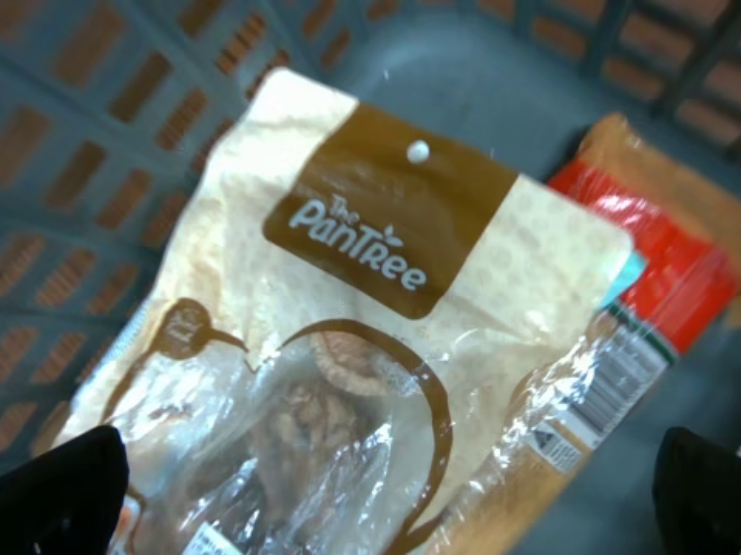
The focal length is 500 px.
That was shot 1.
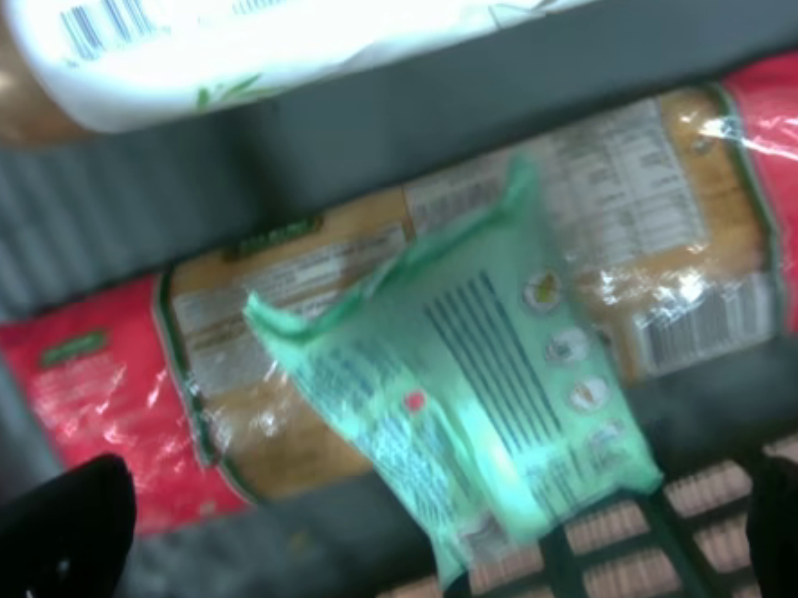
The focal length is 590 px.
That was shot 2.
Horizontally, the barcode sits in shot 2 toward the right.
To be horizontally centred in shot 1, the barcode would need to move left.
